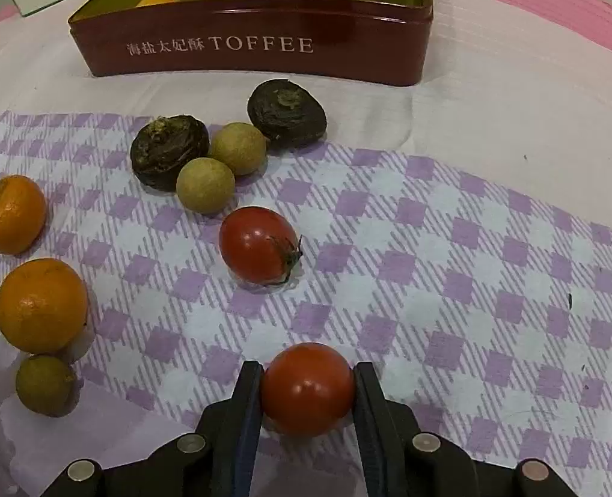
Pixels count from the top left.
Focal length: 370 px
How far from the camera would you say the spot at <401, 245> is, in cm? around 14.6cm
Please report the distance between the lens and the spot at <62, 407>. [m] around 0.122m
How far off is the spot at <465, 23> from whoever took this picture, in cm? around 22.9cm
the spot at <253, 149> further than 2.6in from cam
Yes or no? yes
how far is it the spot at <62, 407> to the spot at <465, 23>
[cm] around 34.7cm
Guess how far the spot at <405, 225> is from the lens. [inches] around 5.9in
